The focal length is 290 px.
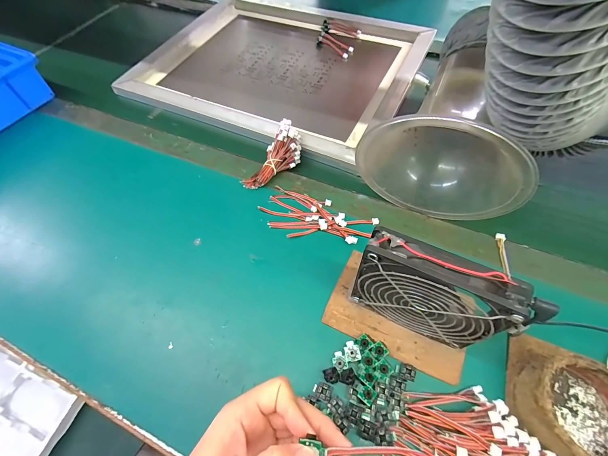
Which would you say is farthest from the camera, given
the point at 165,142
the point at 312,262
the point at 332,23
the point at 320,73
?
the point at 332,23

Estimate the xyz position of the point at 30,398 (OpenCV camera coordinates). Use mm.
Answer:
(-503, 313, 532)

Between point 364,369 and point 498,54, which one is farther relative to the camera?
point 364,369

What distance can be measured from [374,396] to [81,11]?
1.292m

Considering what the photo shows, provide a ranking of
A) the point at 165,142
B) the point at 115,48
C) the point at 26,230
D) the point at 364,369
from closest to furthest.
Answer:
the point at 364,369, the point at 26,230, the point at 165,142, the point at 115,48

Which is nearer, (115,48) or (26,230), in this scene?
(26,230)

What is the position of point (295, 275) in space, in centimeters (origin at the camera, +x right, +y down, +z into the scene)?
(-1.1, 5.7, 35.1)

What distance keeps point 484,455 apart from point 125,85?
73.5cm

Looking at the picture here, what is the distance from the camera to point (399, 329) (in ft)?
1.014

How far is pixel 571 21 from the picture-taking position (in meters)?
0.157

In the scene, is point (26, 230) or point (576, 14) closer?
point (576, 14)

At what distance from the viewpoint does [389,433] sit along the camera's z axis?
10.07 inches

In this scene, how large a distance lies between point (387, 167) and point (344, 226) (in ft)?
0.301

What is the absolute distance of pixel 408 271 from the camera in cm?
22.3

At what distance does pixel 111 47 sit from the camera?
81.8 centimetres

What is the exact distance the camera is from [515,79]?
0.206 meters

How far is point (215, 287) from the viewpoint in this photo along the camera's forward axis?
0.343 m

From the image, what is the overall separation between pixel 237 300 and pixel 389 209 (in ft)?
0.763

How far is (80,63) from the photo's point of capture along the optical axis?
762 mm

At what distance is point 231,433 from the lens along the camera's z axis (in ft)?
0.591

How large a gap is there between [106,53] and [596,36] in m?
1.040

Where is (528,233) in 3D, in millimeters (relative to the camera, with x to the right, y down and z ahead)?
(292, 7, 376)

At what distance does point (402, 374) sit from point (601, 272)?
0.275 m
